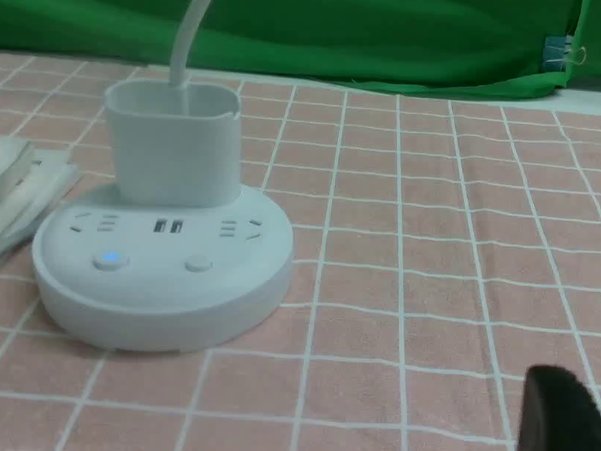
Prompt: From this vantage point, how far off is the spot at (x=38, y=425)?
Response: From the lens, the spot at (x=38, y=425) is about 0.290 meters away.

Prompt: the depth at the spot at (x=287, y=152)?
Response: The camera sees the spot at (x=287, y=152) at a depth of 0.498 meters.

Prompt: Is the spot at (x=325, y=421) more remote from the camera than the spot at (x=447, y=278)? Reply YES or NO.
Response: NO

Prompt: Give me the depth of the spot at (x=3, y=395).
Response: The range from the camera to the spot at (x=3, y=395) is 0.303 meters.

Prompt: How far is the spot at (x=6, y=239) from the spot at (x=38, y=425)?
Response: The spot at (x=6, y=239) and the spot at (x=38, y=425) are 0.132 meters apart.

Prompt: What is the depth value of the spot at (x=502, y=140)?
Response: Seen from the camera, the spot at (x=502, y=140) lies at a depth of 0.533 meters.

